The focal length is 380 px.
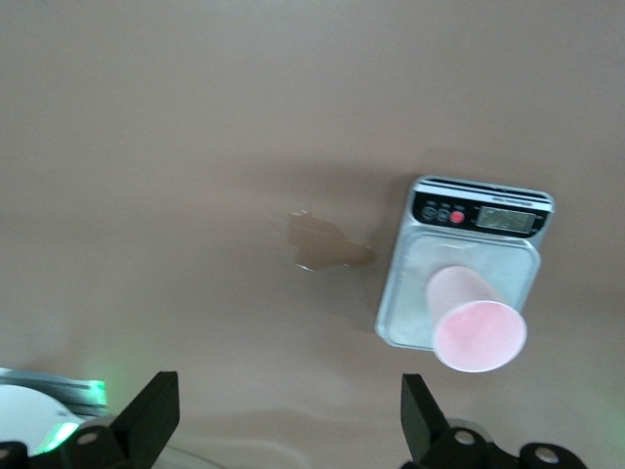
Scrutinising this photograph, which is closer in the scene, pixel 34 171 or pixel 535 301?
pixel 34 171

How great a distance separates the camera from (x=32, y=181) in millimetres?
404

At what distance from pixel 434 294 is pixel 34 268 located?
0.46 metres

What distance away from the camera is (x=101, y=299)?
465 mm

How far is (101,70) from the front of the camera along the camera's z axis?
35.6cm

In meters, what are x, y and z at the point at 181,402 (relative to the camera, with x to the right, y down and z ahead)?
(-0.191, 0.232, 0.536)

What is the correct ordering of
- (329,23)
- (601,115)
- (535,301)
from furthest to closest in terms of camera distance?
(535,301)
(601,115)
(329,23)

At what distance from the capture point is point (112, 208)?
415mm

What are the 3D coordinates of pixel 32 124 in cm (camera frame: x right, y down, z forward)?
(-28.6, -11.5, 37.9)

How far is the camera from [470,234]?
0.39 m

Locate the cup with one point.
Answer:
(476,326)

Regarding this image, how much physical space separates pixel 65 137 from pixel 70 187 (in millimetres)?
54

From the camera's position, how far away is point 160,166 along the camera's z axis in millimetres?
393

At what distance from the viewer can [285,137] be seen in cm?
37.7

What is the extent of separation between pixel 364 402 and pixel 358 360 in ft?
0.25

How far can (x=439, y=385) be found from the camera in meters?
0.51

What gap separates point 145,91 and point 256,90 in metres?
0.11

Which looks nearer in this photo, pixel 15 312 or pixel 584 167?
pixel 584 167

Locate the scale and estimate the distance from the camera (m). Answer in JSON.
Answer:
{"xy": [415, 293], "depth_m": 0.408}
